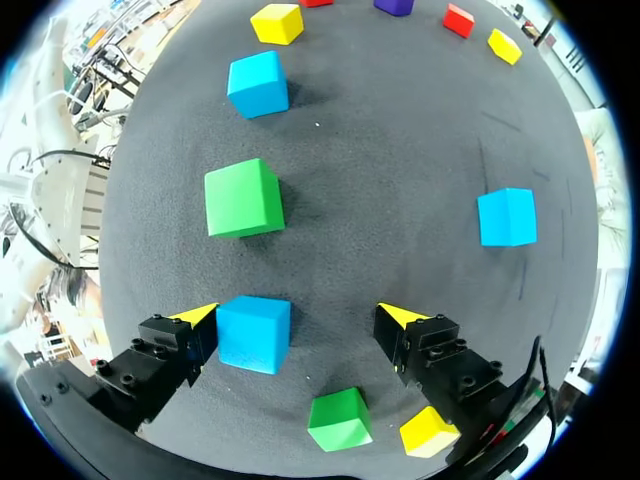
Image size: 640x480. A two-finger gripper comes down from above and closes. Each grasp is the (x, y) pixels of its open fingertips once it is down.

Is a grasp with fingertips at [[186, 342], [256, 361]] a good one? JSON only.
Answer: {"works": false, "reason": "finger_hits_object"}

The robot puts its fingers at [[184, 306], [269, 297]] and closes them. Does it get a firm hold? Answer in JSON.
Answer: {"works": false, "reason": "finger_hits_object"}

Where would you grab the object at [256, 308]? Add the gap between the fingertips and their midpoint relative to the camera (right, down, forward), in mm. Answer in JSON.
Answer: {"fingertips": [[203, 318], [335, 340]], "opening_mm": 77, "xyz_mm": [-23, 53, 103]}

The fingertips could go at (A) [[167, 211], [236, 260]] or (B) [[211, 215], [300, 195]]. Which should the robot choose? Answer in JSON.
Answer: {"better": "B", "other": "slips"}

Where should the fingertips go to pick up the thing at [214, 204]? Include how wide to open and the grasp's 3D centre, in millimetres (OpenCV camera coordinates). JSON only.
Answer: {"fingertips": [[213, 265], [305, 147]], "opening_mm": 82, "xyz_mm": [-26, -13, 107]}

